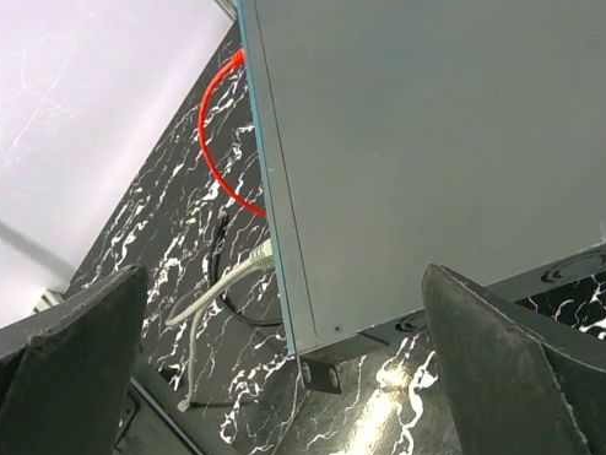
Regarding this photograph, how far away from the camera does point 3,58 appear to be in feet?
2.571

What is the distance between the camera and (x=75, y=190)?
0.950m

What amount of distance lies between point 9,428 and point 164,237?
0.804 meters

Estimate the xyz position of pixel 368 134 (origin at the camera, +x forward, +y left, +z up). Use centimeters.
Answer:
(30.8, -4.2, 6.0)

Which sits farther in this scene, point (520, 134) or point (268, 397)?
point (268, 397)

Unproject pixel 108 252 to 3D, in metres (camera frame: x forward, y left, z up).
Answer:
(0.926, 0.378, -0.047)

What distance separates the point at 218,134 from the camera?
0.892 meters

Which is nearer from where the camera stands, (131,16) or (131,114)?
(131,16)

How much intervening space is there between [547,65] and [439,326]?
19.1 centimetres

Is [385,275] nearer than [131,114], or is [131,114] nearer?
[385,275]

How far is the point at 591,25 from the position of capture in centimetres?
25.1

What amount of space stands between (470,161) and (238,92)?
72.2cm

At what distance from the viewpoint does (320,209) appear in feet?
1.014

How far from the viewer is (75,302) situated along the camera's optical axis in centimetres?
10.8

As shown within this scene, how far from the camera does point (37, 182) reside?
0.893 meters

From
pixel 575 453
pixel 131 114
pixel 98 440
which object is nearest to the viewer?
pixel 575 453

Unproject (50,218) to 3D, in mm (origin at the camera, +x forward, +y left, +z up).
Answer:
(934, 499, 17)

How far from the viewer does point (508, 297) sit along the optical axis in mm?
255

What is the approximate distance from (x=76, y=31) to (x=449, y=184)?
32.90 inches

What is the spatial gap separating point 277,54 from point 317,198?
0.148 meters

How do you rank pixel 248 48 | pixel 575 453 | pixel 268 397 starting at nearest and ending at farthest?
pixel 575 453, pixel 248 48, pixel 268 397

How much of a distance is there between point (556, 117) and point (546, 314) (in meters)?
0.315

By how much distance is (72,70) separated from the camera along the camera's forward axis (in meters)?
0.870
